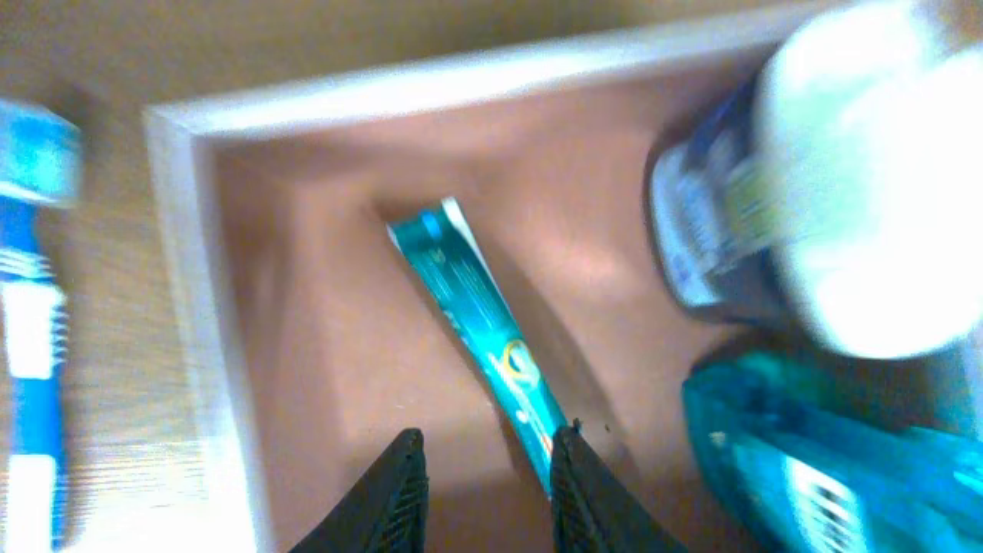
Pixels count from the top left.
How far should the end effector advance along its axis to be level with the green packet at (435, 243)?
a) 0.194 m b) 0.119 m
b
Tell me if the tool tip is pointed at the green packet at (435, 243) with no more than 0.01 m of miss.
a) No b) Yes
a
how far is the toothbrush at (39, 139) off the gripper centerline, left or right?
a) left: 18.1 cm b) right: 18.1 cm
a
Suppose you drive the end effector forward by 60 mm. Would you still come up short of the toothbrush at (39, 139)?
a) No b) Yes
b
